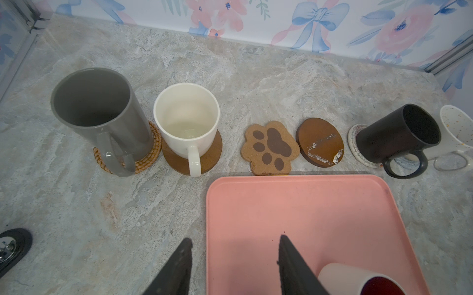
<question>How much approach distance remains between the fingertips and the brown wooden round coaster seen at (174,161)?
a. 182 millimeters b. 816 millimeters c. 385 millimeters</question>
<answer>a.</answer>
<question>How far forward of the tool tip is the woven rattan coaster seen at (153,150), along the tool axis?
a. 421 millimeters b. 285 millimeters c. 621 millimeters d. 193 millimeters</question>
<answer>d.</answer>
<question>does the black mug seen at (399,133) fall within 710 millimeters of gripper tips
a. No b. Yes</question>
<answer>b.</answer>
<question>What lateral offset separates the cream woven coaster seen at (354,142) from the gripper's fingertips?
a. left 269 millimeters b. right 269 millimeters</question>
<answer>b.</answer>
<question>Give the along-axis distance from the fingertip plane to the cream woven coaster seen at (354,142).
a. 63 millimeters b. 272 millimeters c. 131 millimeters d. 568 millimeters</question>
<answer>b.</answer>
<question>gripper pushed 500 millimeters where it points... still short of the brown paw-shaped coaster seen at (271,148)?
a. Yes b. No</question>
<answer>b.</answer>
<question>How far off are the gripper fingertips from the pink tray seen at (307,217)?
a. 470 millimeters b. 130 millimeters c. 68 millimeters d. 247 millimeters</question>
<answer>d.</answer>
